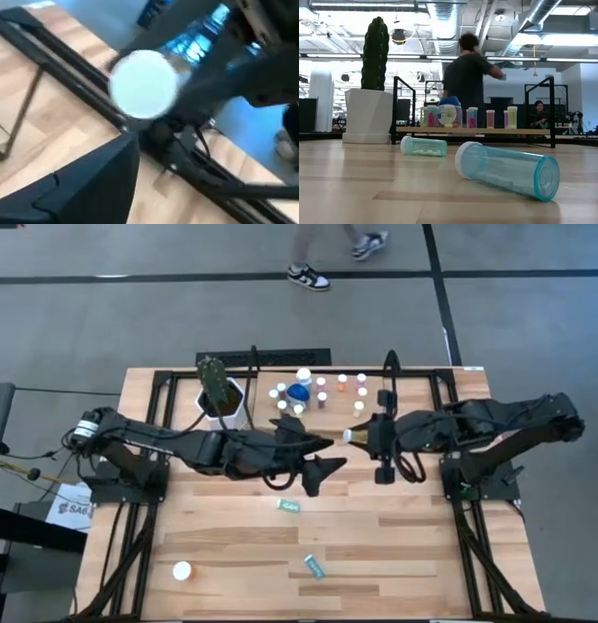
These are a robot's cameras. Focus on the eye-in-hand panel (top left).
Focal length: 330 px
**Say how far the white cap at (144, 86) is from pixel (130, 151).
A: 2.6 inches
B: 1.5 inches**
B

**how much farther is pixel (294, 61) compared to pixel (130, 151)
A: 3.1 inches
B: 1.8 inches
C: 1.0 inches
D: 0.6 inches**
B

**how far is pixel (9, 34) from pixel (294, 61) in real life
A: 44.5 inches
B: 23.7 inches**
B

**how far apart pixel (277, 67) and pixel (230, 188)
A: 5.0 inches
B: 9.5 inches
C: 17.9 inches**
C

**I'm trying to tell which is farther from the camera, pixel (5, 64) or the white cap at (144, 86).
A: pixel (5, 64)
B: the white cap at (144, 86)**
A

